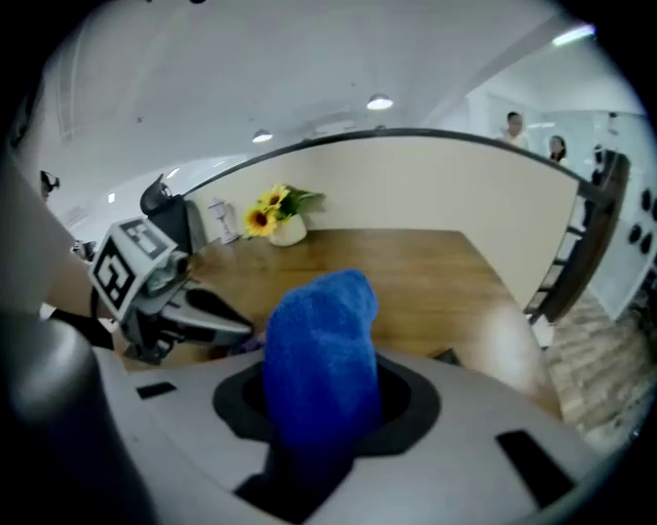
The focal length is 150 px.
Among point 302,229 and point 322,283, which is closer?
point 322,283

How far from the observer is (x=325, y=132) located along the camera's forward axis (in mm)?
4608

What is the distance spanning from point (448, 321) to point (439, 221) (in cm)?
33.9

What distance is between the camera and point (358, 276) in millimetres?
114

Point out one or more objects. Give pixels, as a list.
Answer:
- cloth (320, 350)

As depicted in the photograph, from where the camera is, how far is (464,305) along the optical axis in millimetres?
191

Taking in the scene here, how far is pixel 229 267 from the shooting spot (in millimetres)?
405

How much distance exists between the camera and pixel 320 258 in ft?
1.19

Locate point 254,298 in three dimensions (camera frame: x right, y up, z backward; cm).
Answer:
(-14.8, -6.8, -27.9)

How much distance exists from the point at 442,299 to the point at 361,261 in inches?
6.78

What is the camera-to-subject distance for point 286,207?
0.42 meters

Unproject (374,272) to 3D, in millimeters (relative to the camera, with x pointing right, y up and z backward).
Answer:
(85, -16, -293)

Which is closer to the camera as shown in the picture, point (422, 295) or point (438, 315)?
point (438, 315)

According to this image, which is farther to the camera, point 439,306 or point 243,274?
point 243,274

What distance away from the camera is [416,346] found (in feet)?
0.53

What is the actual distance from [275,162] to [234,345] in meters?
0.51

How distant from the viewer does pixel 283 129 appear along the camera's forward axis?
4.18m

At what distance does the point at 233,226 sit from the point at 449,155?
0.82 meters
